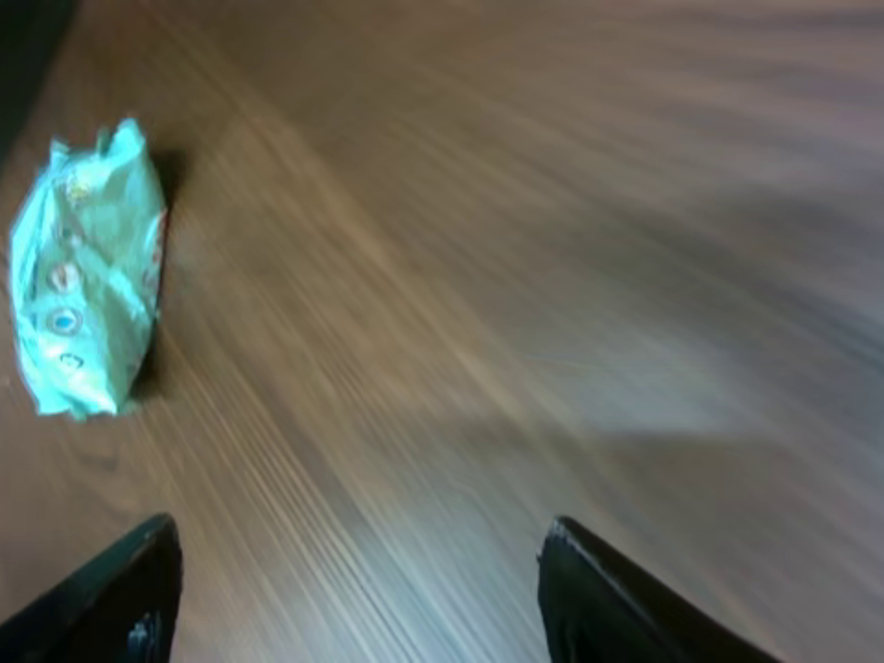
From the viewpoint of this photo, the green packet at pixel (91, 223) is 23.3 centimetres away.
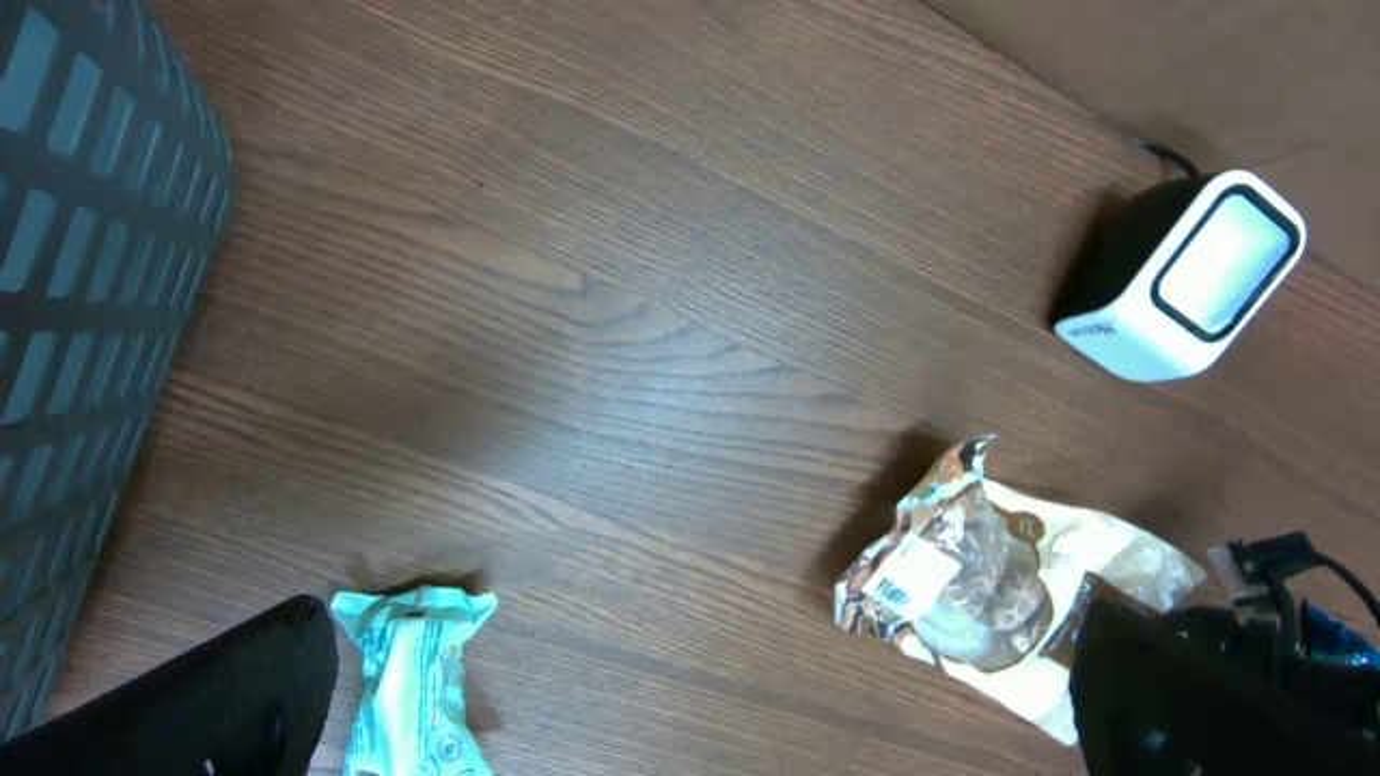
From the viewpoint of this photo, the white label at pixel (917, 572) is 40.4 centimetres away.
